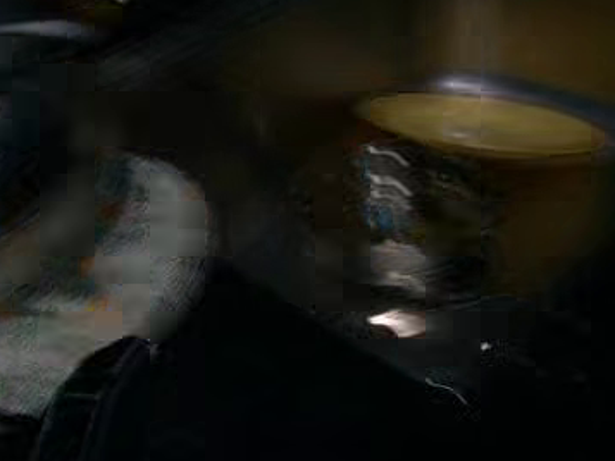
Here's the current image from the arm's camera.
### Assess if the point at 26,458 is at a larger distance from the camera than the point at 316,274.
No

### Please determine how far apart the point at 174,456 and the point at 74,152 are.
14.5 centimetres

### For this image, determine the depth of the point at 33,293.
29.6 centimetres

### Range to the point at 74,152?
30.0 centimetres

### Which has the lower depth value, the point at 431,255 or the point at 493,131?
The point at 431,255

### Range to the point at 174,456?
22.4 centimetres

